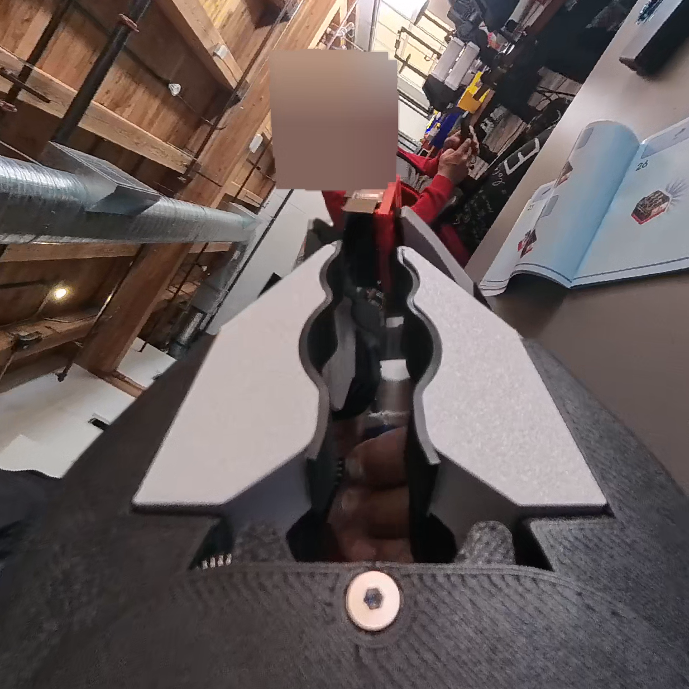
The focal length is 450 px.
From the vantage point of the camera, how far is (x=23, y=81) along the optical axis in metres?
2.47

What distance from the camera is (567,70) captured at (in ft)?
5.87

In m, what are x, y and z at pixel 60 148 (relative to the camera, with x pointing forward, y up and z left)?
(2.859, 1.272, 1.785)

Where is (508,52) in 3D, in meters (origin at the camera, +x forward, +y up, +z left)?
(1.439, 1.040, -0.586)

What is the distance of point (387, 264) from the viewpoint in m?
0.15

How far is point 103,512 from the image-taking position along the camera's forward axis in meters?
0.07

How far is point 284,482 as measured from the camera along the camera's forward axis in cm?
7.2

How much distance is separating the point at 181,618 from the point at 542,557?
0.145 ft

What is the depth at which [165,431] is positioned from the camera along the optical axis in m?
0.08

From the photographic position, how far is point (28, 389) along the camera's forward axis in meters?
5.01

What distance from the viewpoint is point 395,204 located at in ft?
0.48

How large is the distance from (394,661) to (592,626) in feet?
0.07

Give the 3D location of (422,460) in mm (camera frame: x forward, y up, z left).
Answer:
(75, -18, -13)

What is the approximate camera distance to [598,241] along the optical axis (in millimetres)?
290
